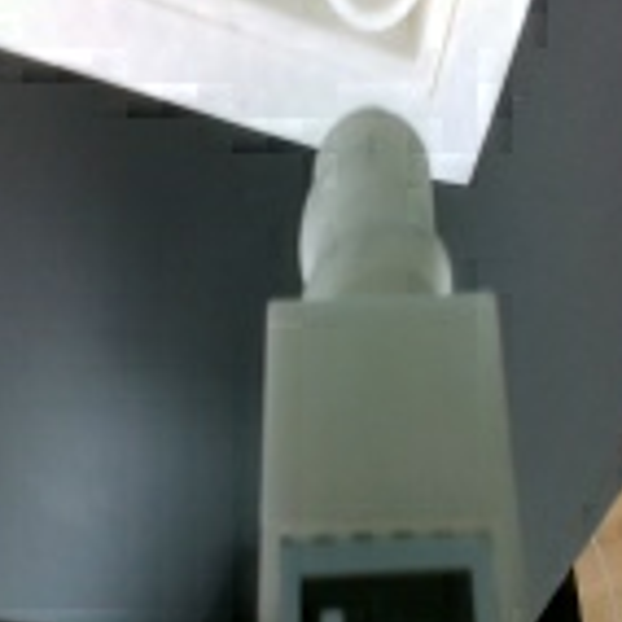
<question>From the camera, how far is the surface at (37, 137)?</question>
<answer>In this image, the depth of the surface at (37, 137) is roughly 265 mm.</answer>
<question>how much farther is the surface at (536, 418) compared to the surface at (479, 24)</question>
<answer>Behind the surface at (479, 24), at a greater camera distance, sits the surface at (536, 418), by 138 mm.</answer>
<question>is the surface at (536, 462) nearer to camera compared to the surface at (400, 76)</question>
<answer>No.</answer>
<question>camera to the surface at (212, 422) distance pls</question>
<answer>Along the camera's viewing axis, the surface at (212, 422) is 345 mm out.</answer>
